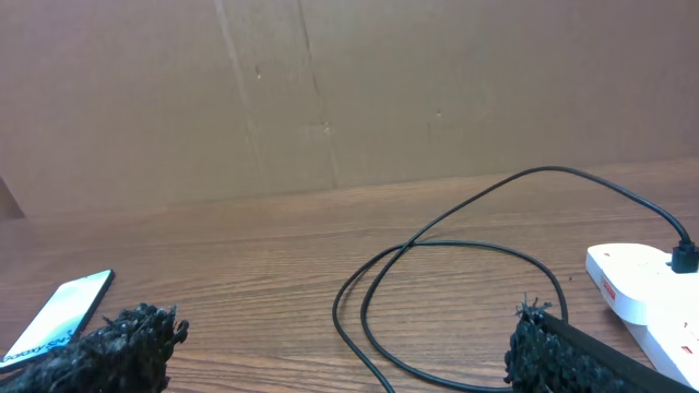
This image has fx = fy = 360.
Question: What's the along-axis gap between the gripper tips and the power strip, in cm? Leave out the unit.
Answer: 13.3

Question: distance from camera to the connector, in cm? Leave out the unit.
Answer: 25.0

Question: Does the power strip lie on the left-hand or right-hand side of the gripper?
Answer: right

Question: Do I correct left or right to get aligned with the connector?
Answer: right

